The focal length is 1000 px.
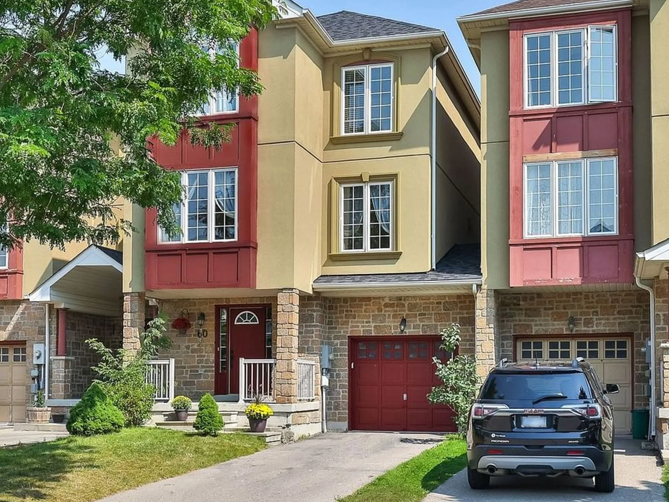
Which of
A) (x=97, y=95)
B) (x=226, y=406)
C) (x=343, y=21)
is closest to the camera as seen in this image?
(x=97, y=95)

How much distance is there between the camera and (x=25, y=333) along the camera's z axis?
25.5 meters

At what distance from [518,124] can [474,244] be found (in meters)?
4.36

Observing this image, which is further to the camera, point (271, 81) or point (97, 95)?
point (271, 81)

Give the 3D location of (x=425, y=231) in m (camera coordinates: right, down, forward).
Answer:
(2.02, -0.44, 22.73)

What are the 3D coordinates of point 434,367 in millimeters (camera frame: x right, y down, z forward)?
(2271, 2677, 23185)

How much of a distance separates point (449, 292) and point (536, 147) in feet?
11.8

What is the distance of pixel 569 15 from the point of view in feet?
69.8

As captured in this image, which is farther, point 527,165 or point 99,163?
point 527,165

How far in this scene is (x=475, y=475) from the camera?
43.8ft

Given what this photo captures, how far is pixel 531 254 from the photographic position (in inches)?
828

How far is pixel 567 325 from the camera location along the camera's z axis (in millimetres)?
22002

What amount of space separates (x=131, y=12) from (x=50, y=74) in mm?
1435

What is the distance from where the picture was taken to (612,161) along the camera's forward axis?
21001mm

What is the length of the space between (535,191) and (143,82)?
36.4ft

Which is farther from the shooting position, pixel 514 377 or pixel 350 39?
pixel 350 39

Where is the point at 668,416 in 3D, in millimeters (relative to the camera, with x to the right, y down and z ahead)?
(5614, 2794, 17307)

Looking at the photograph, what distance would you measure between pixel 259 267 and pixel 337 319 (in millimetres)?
2677

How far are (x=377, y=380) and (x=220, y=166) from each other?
6149 mm

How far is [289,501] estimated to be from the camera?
12.8 meters

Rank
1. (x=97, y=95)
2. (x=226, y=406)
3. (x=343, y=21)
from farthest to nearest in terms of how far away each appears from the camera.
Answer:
(x=343, y=21)
(x=226, y=406)
(x=97, y=95)

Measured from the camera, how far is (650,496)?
13.0 metres

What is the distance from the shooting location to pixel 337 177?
23.4 meters
